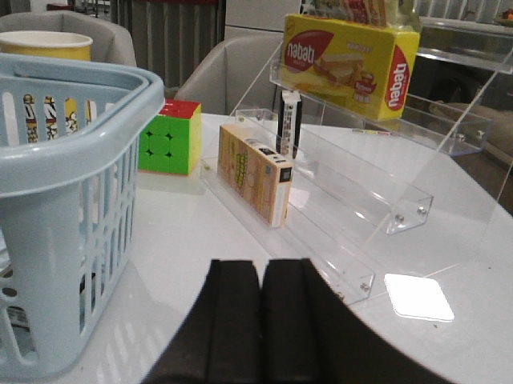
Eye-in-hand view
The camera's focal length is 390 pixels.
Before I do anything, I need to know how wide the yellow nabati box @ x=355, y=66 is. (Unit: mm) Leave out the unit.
91
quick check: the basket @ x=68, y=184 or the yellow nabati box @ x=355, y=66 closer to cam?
basket
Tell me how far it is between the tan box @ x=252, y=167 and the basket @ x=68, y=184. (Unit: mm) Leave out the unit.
314
